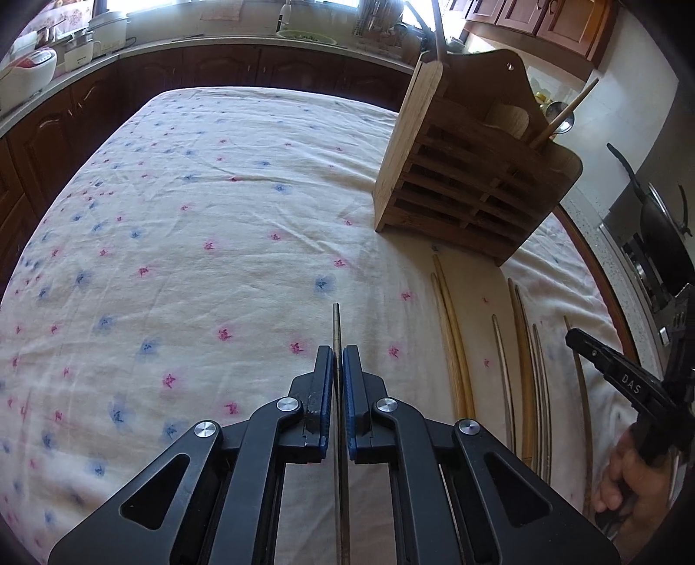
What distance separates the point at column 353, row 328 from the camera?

About 15.3 centimetres

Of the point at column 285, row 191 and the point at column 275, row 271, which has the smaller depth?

The point at column 275, row 271

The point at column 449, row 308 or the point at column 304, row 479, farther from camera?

The point at column 449, row 308

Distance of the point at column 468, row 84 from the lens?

About 14.6 centimetres

